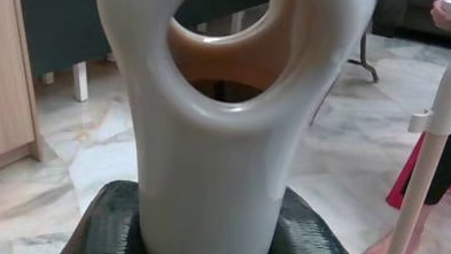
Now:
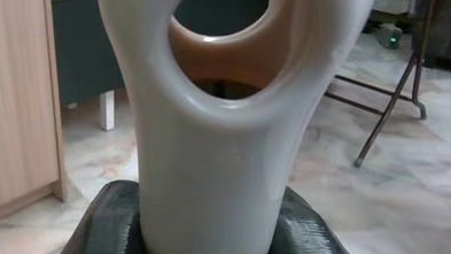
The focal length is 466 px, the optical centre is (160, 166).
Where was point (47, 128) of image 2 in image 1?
[21, 92]
